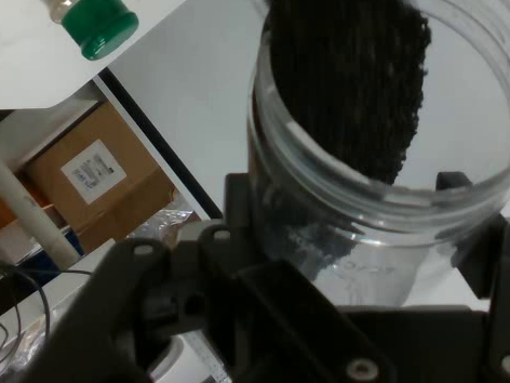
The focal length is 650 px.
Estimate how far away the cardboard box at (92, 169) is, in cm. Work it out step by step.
True size ~ 22.7 cm
Edges: (66, 135), (136, 226)
Size in pixels = sqrt((136 - 66)**2 + (226 - 135)**2) = 115 px
Distance from the camera = focal length * true size / size in pixels = 650 * 22.7 / 115 = 128.3 cm
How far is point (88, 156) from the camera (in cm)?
128.1
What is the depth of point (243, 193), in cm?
17.0
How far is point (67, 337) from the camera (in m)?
0.11
